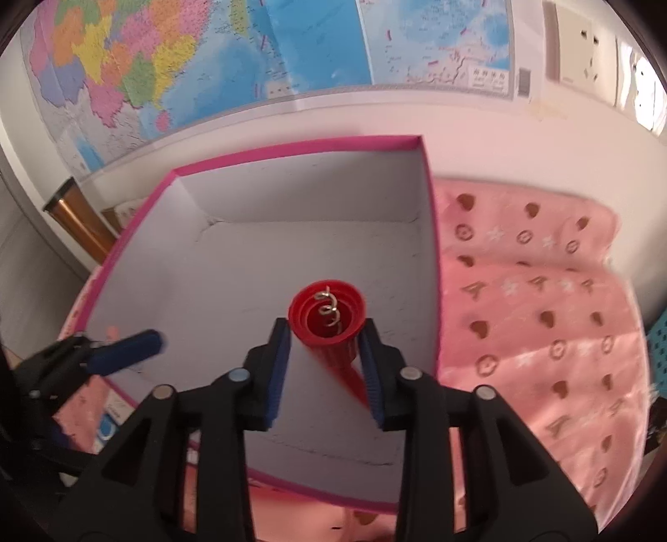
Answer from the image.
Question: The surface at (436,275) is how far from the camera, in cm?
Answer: 12.0 cm

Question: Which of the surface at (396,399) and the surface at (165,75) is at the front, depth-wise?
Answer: the surface at (396,399)

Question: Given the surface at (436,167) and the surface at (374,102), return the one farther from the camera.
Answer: the surface at (436,167)

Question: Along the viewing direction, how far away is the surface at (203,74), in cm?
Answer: 20.3 cm

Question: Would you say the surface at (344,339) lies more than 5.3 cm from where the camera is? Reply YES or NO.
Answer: YES

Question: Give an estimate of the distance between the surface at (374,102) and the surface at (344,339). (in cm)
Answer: 20.7 cm

